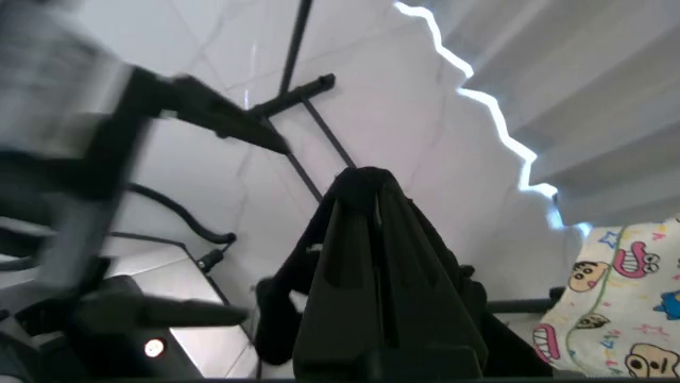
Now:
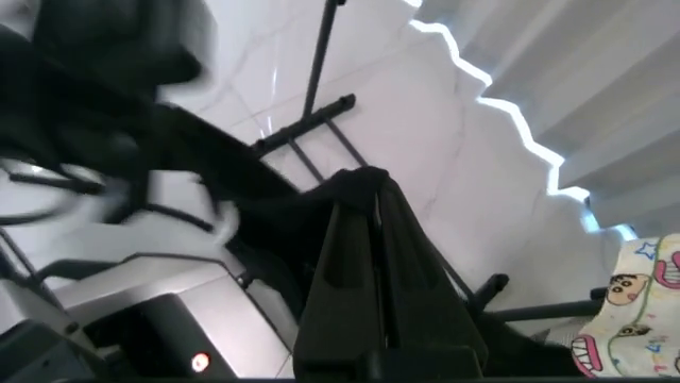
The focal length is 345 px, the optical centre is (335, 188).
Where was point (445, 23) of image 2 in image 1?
[430, 9]
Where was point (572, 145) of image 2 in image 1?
[546, 142]
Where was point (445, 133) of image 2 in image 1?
[424, 122]
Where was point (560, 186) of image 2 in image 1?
[531, 182]
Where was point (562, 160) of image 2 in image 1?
[535, 156]
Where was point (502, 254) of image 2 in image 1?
[469, 247]
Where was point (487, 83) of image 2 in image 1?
[467, 74]
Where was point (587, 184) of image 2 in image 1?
[556, 182]
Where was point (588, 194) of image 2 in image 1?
[556, 191]
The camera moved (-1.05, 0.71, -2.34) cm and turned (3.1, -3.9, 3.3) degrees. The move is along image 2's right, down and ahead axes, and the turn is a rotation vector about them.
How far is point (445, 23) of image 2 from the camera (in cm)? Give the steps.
Same point in image 1: (430, 9)
Lens distortion: small
Without the rotation = (430, 9) rotated by (-3.1, 3.9, -3.3) degrees = (443, 23)
Parallax in x = 443 - 445 = -2 px, too small to triangulate
Depth ≈ 132.0 cm
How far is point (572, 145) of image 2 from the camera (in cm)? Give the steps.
Same point in image 1: (546, 142)
Lens distortion: small
Without the rotation = (546, 142) rotated by (-3.1, 3.9, -3.3) degrees = (575, 146)
Parallax in x = 575 - 572 = 3 px, too small to triangulate
Depth ≈ 114.4 cm
